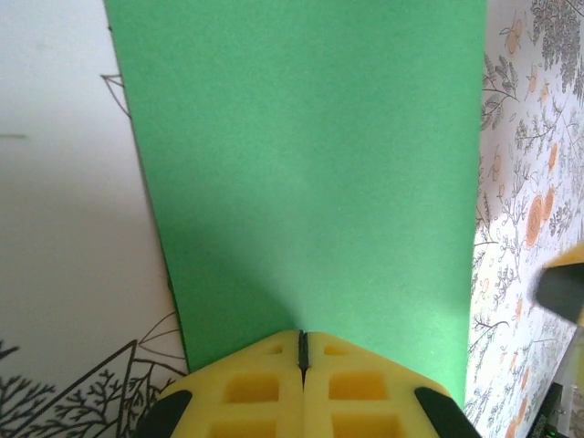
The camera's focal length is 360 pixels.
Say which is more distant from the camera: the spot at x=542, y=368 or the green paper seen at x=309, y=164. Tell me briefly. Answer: Looks like the spot at x=542, y=368.
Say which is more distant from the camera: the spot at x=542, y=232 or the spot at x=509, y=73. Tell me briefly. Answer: Looks like the spot at x=542, y=232.
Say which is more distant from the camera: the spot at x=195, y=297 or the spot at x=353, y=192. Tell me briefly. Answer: Looks like the spot at x=353, y=192.
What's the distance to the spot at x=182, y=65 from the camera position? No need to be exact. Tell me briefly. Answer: 6 cm, roughly.
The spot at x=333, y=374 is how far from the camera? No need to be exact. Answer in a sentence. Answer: I'd say 7 cm.
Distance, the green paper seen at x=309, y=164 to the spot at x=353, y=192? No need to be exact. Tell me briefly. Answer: Around 2 cm, point to point.
